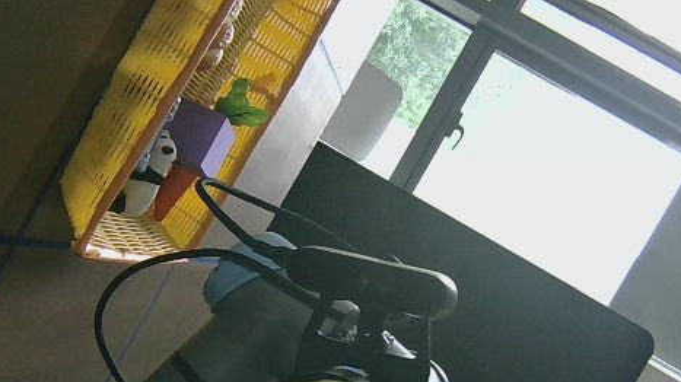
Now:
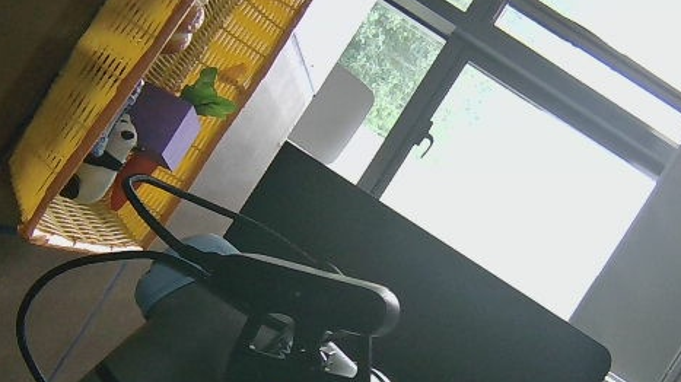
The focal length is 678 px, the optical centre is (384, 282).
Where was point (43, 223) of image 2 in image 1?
[94, 238]
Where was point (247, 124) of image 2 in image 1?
[279, 130]
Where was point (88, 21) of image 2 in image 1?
[126, 45]
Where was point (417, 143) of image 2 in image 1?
[448, 135]
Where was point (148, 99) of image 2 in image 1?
[184, 115]
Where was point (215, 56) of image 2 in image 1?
[245, 67]
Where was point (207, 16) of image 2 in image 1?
[237, 31]
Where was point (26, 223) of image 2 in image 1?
[80, 239]
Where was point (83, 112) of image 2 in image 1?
[126, 132]
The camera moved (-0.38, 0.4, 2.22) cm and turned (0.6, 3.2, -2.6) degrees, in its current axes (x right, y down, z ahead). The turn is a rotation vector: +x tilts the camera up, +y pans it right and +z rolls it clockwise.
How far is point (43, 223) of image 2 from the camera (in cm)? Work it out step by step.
Match in image 1: (94, 238)
Lens distortion: small
Without the rotation = (94, 238) rotated by (-0.6, -3.2, 2.6) degrees = (51, 230)
Disparity in x = 51 - 43 = 8 px, too small to triangulate
Estimated depth ≈ 56.3 cm
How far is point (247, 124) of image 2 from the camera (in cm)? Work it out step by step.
Match in image 1: (279, 130)
Lens distortion: small
Without the rotation = (279, 130) rotated by (-0.6, -3.2, 2.6) degrees = (247, 130)
Disparity in y = 130 - 124 = 6 px, too small to triangulate
Estimated depth ≈ 108.4 cm
